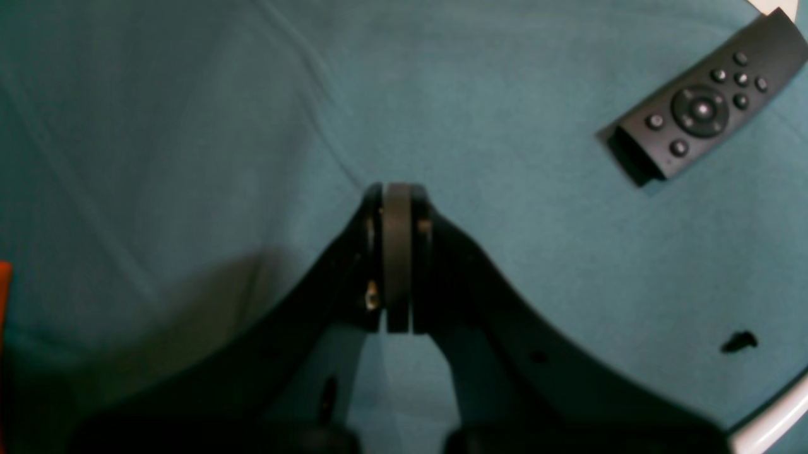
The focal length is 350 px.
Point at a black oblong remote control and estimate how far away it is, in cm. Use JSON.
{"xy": [702, 106], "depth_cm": 18.2}
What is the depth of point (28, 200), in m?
0.184
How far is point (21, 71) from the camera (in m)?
0.196
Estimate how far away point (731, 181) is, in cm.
19.0
